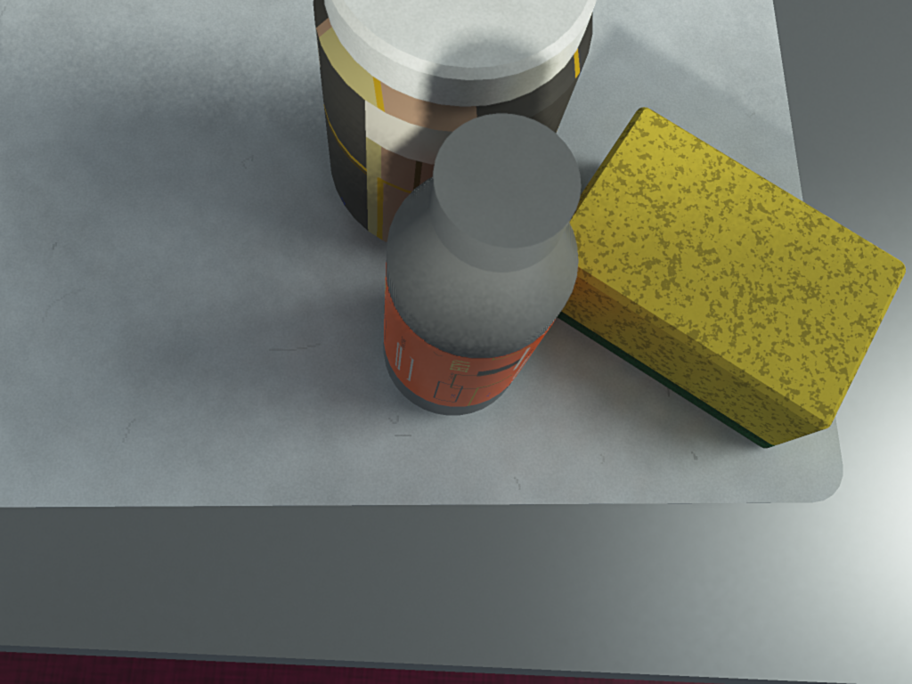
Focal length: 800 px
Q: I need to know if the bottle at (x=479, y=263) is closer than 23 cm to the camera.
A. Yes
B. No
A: A
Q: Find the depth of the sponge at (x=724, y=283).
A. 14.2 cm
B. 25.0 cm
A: B
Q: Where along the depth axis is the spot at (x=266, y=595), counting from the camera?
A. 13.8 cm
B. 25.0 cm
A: B
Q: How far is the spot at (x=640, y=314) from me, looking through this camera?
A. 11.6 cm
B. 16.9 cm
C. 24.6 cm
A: C
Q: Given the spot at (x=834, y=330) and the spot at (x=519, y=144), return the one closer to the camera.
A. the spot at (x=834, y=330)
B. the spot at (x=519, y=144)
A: B
